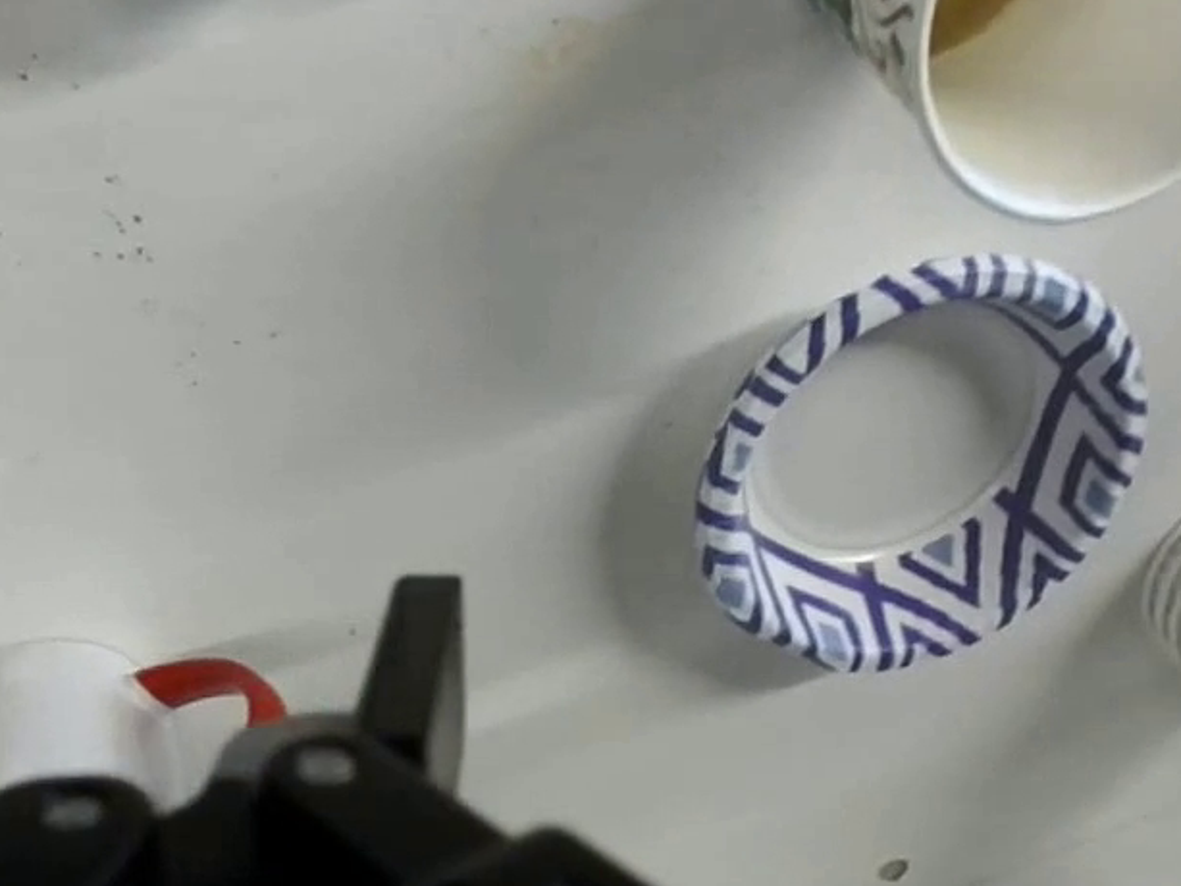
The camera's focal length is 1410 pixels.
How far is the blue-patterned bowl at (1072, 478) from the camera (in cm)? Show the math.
Real size ≈ 14.9 cm
Opposite edges: (732, 621), (1109, 304)
Size in pixels = sqrt((1109 - 732)^2 + (621 - 304)^2) = 493 px
Distance from the camera = focal length * real size / size in pixels = 1410 * 14.9 / 493 = 42.6 cm
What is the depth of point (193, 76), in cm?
35.3
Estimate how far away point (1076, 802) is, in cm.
61.3
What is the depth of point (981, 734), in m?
0.572
